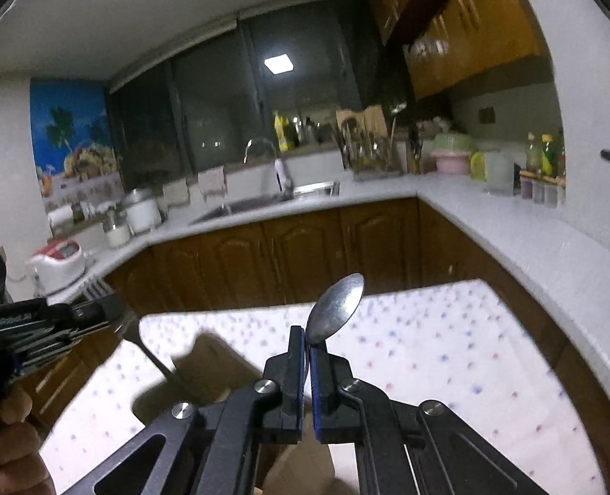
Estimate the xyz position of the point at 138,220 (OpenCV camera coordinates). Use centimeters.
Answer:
(-108.9, -19.5, 149.1)

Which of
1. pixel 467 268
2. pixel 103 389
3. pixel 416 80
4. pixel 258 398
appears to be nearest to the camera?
pixel 258 398

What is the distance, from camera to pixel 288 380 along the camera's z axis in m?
0.084

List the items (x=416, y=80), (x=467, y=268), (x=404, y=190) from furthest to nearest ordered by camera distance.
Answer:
(x=416, y=80), (x=404, y=190), (x=467, y=268)

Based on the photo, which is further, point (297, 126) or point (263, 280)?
point (297, 126)

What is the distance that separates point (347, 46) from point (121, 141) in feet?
6.514

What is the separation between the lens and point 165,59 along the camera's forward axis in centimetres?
152.7

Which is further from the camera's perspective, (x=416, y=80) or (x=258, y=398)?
(x=416, y=80)

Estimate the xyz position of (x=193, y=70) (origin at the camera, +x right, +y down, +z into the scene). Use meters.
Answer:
(-0.859, -1.402, 1.596)

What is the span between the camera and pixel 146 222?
1.538 meters

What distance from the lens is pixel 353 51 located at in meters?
1.438

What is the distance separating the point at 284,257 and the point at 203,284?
1.623ft

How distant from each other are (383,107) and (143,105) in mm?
1903

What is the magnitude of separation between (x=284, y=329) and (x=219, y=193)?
58.42 inches

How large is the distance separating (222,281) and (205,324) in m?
0.881

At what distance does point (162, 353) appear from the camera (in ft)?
1.389

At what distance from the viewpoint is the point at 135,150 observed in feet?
6.087

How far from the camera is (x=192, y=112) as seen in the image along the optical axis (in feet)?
5.669

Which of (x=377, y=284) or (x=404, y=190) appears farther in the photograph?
(x=377, y=284)

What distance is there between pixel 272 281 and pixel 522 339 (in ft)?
3.772

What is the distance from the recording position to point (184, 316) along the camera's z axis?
0.541 meters

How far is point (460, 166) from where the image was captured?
117.9cm

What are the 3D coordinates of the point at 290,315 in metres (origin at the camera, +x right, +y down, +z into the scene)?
(-0.027, 0.126, 0.478)
